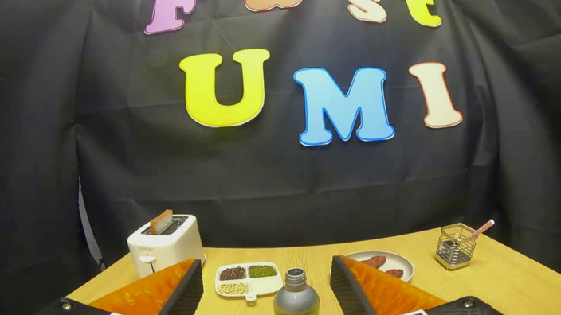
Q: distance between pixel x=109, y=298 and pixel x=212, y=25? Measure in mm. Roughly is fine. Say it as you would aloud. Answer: One thousand thirty-eight millimetres
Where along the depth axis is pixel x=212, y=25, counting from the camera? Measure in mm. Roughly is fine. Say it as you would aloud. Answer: Eight hundred sixty-one millimetres
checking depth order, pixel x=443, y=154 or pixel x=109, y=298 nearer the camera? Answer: Pixel x=109, y=298
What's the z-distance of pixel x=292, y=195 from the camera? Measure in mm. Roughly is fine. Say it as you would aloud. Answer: Eight hundred thirty-five millimetres
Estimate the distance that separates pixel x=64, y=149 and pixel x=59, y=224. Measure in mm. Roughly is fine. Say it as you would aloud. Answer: Three hundred thirty-two millimetres
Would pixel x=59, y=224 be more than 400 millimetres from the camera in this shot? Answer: Yes
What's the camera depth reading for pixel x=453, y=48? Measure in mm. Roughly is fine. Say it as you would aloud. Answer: Eight hundred sixty-one millimetres
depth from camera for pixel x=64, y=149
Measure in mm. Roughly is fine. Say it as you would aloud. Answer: Seven hundred fifty-one millimetres
